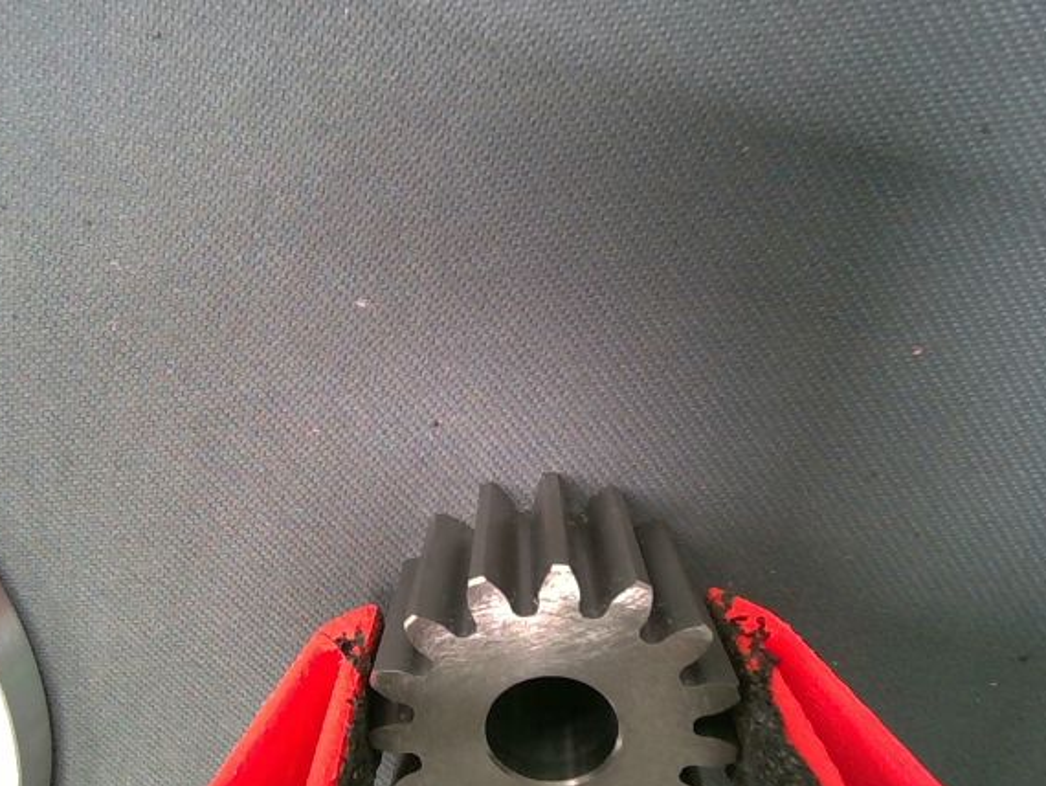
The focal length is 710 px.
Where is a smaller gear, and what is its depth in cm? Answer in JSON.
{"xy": [549, 707], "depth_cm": 8.6}
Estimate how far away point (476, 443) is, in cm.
9.1
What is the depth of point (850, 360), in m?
0.09
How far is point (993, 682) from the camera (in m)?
0.10
